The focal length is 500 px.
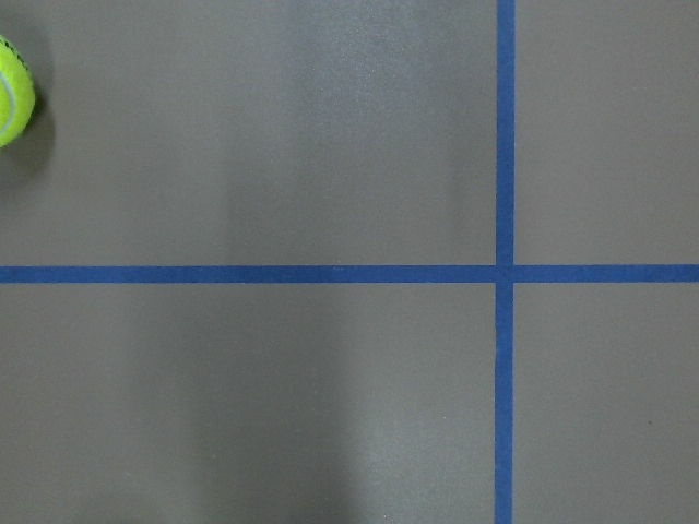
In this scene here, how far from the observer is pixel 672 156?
0.923 ft

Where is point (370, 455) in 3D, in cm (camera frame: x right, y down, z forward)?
(1.2, 11.3, 29.1)

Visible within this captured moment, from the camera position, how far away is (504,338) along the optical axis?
0.287 metres

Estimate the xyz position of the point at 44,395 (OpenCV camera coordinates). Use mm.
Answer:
(-180, 80, 296)

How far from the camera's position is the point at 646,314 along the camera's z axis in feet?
0.929

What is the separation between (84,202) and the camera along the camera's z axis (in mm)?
293

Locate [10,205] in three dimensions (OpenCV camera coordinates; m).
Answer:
(-0.199, -0.032, 0.295)

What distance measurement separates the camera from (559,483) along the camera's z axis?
0.940ft

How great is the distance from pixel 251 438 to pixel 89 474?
0.100 meters

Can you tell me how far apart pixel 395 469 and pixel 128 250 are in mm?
200

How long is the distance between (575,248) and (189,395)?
9.32 inches

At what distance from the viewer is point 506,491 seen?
0.288m

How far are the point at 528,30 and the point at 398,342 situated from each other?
0.191 m

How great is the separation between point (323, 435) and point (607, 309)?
0.579 feet

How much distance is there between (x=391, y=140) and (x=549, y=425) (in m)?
0.186

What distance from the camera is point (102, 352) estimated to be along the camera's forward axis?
0.295 metres

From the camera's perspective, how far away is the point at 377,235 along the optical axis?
28.8 cm

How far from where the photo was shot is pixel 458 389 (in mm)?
288
